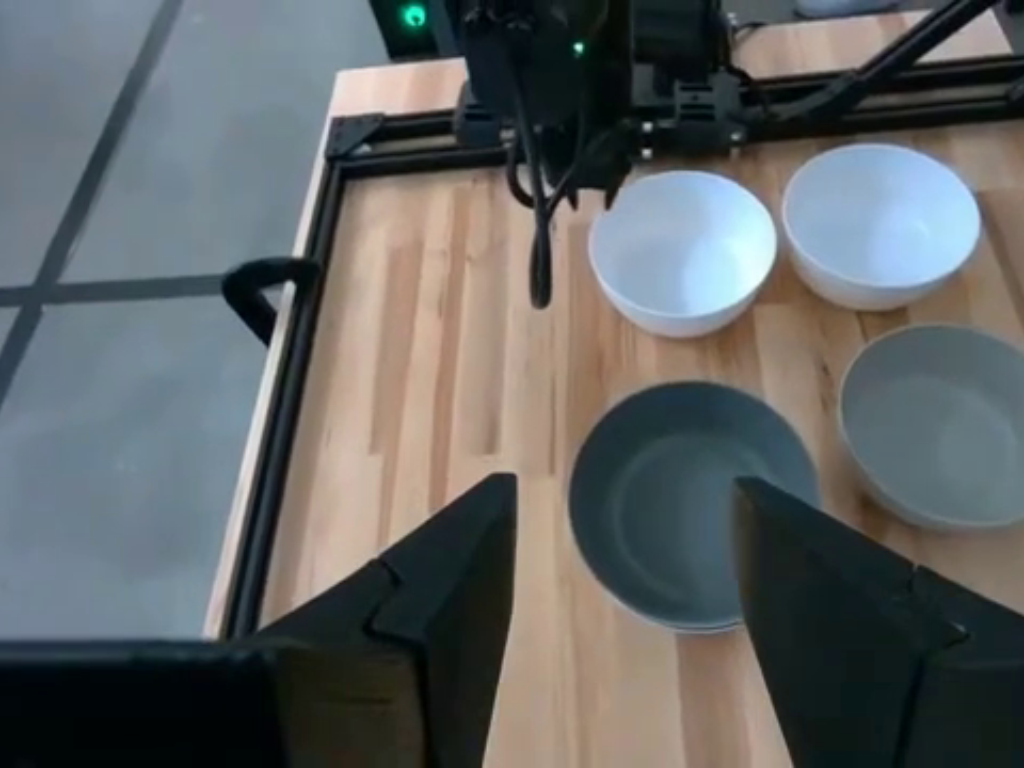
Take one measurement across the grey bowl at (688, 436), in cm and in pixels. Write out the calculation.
Actual span ≈ 16.6 cm
Edge pixels: (618, 598), (750, 396)
Span in pixels = √((750 − 618)² + (598 − 396)²) = 241 px
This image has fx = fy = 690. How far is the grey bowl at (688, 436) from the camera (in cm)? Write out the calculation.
Distance from the camera = focal length × actual span ÷ span in pixels = 690 × 16.6 ÷ 241 = 47.5 cm
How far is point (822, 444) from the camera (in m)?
0.553
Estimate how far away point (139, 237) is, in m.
2.029
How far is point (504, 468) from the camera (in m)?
0.576
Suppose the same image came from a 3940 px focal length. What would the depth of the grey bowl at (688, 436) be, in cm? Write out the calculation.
Distance from the camera = focal length × actual span ÷ span in pixels = 3940 × 16.6 ÷ 241 = 271.4 cm
